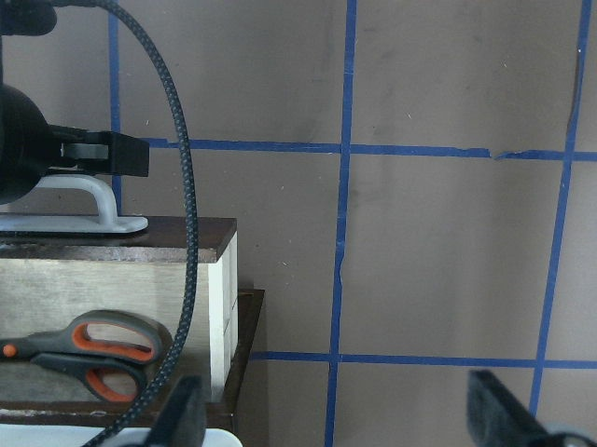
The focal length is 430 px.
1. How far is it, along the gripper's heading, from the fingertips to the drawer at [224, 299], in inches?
approx. 5.9 in
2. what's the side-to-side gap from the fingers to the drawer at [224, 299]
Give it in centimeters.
6.8 cm left
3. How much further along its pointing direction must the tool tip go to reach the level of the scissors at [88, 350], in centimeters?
approx. 15.9 cm
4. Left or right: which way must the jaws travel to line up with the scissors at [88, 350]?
left
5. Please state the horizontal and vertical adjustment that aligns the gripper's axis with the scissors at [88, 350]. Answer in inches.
6.8 in left; 2.1 in down
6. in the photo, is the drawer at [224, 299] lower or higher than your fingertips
higher
